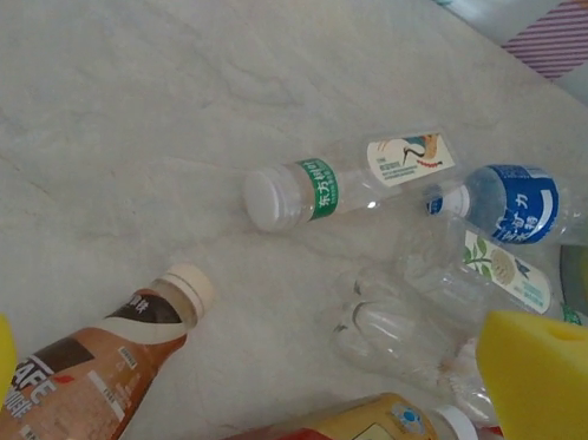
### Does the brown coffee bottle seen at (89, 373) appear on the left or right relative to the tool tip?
left

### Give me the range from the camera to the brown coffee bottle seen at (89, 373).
~19.6 cm

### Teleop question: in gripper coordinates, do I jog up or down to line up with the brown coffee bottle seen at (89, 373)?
down

